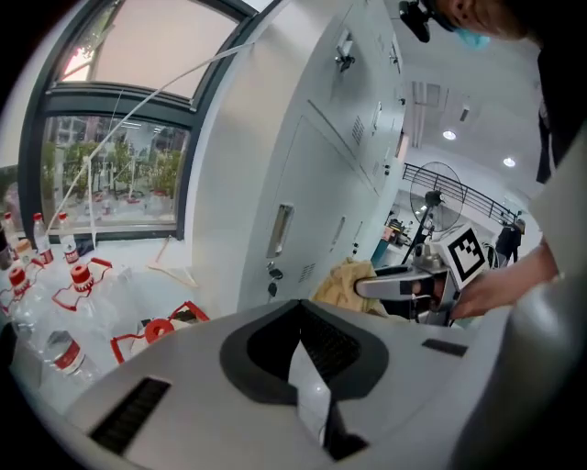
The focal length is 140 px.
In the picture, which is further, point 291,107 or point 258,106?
point 258,106

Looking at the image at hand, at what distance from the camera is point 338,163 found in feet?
1.034

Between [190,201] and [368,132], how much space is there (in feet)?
2.814

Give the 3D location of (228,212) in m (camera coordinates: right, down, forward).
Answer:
(-0.135, -0.042, 0.259)

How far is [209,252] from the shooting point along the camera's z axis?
0.344m

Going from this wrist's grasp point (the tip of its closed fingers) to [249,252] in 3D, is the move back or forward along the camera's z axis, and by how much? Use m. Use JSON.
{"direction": "forward", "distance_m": 0.116}

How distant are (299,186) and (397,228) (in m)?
5.745

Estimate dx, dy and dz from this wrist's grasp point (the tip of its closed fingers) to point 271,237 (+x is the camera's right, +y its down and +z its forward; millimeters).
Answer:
(-53, -46, 141)

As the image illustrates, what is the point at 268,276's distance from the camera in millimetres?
293

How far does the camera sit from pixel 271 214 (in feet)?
0.746

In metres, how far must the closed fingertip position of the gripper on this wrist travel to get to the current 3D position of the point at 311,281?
0.419

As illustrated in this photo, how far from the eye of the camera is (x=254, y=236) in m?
0.221

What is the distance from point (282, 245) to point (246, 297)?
0.136 metres

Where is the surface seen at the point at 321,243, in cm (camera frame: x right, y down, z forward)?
(7.8, 3.2, 42.6)

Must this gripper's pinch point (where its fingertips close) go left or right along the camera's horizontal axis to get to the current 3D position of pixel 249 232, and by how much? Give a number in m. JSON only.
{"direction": "left", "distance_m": 0.084}

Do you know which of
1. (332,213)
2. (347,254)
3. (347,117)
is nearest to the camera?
(347,117)

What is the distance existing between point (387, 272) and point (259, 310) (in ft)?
0.733

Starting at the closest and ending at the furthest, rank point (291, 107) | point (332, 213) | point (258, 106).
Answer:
point (291, 107) < point (258, 106) < point (332, 213)

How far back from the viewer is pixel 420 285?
134 millimetres

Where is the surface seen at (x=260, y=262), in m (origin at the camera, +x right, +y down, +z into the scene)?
(-0.069, 0.057, 0.256)

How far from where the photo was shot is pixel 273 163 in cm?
18.9

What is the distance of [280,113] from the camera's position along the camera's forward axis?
0.548 feet

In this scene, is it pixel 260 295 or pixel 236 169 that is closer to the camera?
pixel 236 169

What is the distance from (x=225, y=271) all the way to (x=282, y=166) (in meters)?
0.245

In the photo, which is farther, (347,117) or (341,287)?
(347,117)

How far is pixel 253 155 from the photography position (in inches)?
8.05

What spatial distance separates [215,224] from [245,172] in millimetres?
164
